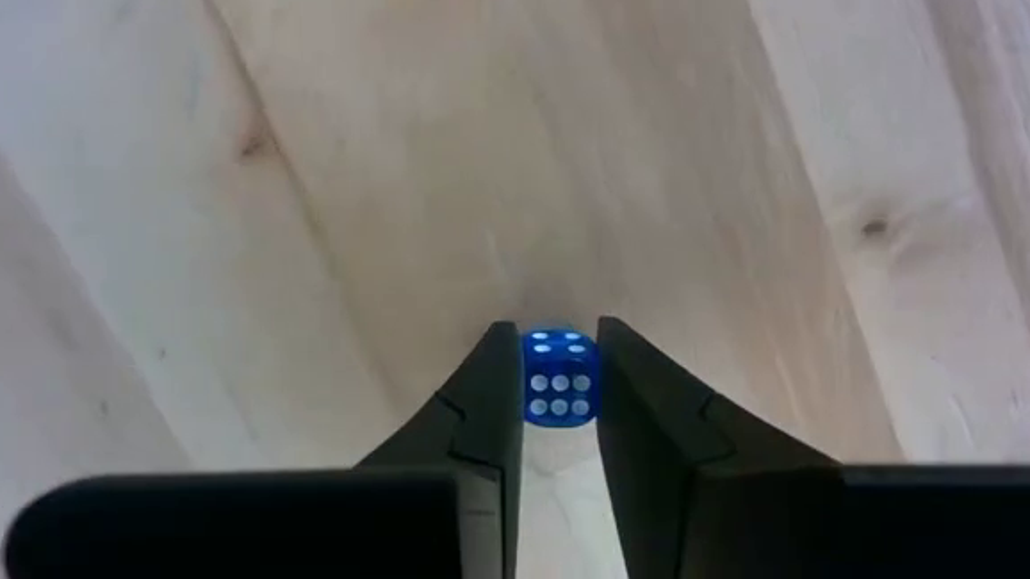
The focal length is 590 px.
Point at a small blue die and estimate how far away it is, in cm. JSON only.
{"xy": [562, 358], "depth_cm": 10.2}
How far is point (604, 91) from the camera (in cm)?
10.8
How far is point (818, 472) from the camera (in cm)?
3.9
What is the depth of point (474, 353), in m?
0.091
